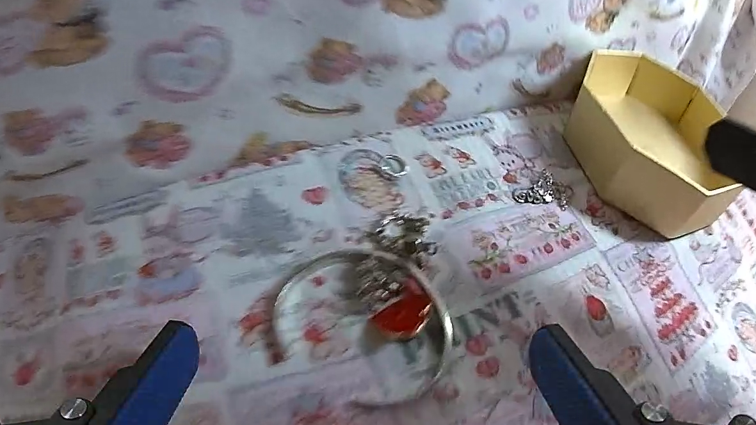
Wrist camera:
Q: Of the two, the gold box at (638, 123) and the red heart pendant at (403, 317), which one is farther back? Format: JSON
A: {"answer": "gold box"}
